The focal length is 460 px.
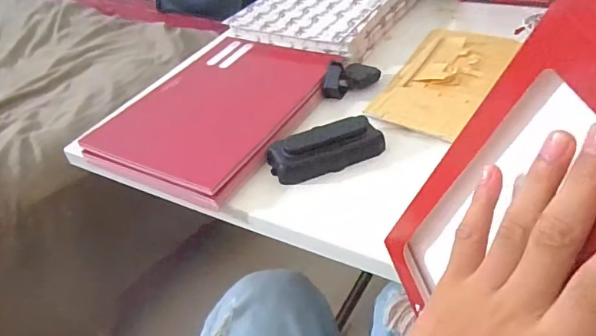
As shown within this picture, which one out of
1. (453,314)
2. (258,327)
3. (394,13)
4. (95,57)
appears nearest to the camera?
(453,314)

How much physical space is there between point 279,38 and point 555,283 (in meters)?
0.482

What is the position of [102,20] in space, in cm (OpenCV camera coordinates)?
(-44.7, -33.7, 104.8)

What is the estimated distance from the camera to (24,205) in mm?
624

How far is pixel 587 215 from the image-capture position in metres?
0.170

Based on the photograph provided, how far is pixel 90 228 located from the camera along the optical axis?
73.1 cm

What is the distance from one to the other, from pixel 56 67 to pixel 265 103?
1.922 ft

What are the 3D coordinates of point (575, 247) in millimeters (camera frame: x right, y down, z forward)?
(104, 30, 172)

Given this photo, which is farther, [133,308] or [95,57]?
[95,57]

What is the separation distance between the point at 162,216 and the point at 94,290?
0.548 ft

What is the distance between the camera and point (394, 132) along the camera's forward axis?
0.457 meters

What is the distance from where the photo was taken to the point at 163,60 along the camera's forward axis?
885 millimetres

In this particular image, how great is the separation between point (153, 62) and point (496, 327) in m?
0.814

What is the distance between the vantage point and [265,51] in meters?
0.591

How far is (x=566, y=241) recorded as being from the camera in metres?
0.172

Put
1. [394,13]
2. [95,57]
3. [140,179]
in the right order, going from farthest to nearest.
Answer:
1. [95,57]
2. [394,13]
3. [140,179]

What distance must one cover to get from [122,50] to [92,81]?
0.126 metres

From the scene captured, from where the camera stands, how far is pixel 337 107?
0.497m

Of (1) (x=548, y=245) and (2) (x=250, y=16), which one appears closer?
(1) (x=548, y=245)

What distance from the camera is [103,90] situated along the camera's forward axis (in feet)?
2.601

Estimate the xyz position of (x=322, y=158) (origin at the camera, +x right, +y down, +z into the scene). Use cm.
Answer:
(2.3, -0.9, 43.2)

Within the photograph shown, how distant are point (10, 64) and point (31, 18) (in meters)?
0.187

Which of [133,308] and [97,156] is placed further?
[133,308]
